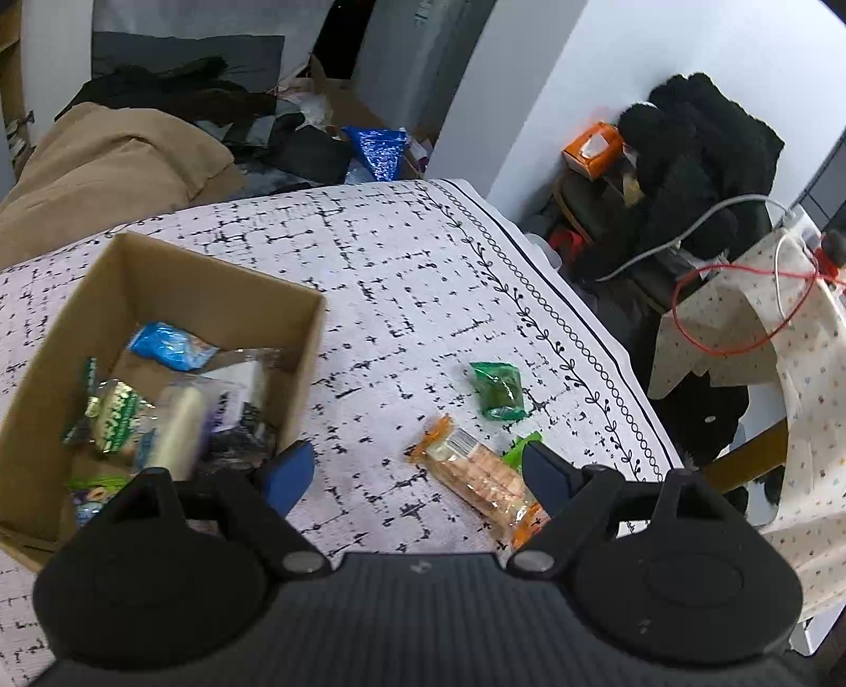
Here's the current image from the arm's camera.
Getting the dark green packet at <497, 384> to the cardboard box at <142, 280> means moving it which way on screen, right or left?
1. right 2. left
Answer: 2. left
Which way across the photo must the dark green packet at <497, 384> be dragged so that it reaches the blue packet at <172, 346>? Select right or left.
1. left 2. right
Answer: 1. left
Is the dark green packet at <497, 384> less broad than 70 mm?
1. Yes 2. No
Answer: 1. Yes
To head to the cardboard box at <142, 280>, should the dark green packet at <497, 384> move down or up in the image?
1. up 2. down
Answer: 1. up
